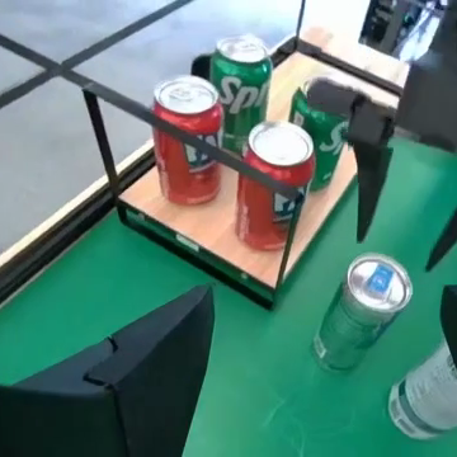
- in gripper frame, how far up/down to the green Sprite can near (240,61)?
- It's 7.7 centimetres up in the gripper's frame.
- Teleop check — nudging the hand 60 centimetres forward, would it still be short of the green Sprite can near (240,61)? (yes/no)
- No.
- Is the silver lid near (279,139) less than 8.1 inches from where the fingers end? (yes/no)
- No.
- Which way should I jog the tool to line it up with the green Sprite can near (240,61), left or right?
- Pretty sure it's left.
